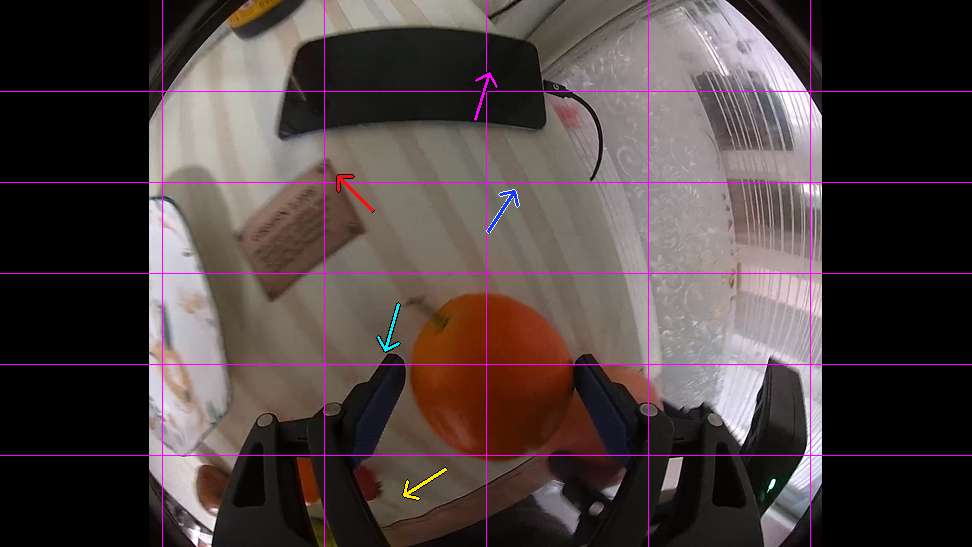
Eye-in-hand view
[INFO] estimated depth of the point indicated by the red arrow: 13.6 centimetres
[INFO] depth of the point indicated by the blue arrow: 17.7 centimetres
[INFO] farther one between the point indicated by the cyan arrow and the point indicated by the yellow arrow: The point indicated by the yellow arrow
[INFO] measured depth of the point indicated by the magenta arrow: 14.1 centimetres
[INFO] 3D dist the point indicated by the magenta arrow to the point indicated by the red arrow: 12.8 centimetres
